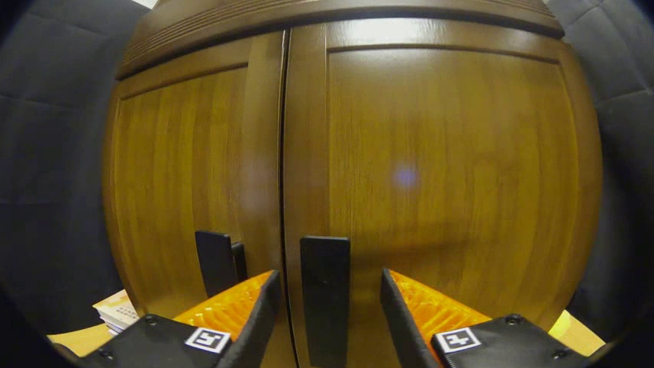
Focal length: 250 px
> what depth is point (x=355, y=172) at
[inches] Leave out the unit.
6.3
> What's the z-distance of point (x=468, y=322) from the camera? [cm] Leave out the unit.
7.9
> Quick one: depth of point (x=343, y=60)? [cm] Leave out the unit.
15.8
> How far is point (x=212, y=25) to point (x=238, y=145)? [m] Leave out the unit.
0.158
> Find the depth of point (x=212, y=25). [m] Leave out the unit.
0.182
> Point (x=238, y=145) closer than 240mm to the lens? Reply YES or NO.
YES
